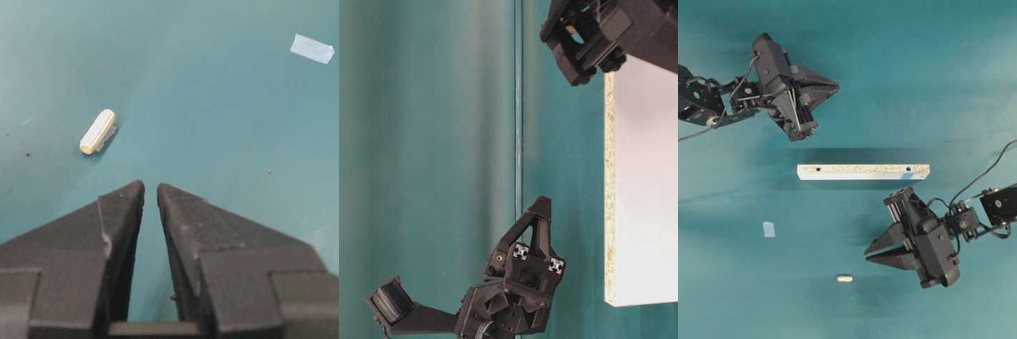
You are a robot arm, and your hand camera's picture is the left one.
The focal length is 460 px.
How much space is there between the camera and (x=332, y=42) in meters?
0.294

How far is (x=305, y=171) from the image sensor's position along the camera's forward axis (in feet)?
0.770

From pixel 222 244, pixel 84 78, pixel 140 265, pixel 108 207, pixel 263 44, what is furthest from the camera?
pixel 263 44

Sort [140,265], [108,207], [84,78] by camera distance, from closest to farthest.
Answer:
[108,207] → [140,265] → [84,78]

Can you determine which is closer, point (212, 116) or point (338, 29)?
point (212, 116)

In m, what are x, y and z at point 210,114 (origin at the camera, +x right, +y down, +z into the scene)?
(0.021, -0.029, 0.240)

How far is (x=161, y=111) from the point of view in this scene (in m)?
0.234

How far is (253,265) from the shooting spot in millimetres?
84

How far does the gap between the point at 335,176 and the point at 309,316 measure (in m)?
0.172

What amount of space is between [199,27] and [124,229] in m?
0.181

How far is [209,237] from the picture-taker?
0.103 meters

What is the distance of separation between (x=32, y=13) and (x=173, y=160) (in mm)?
113

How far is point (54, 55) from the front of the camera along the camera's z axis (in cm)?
23.5

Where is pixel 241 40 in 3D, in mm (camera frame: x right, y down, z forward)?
(43, -77, 275)

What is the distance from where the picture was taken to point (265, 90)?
258 mm

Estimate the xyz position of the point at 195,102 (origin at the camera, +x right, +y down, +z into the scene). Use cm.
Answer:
(1.3, -3.5, 24.2)

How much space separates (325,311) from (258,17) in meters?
0.246

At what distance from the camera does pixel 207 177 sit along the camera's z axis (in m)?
0.220

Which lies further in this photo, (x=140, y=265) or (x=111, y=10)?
(x=111, y=10)

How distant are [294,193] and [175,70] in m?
0.090

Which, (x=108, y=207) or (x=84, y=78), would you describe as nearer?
(x=108, y=207)

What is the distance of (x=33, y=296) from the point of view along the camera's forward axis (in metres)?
0.078

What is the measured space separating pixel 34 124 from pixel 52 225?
0.118m
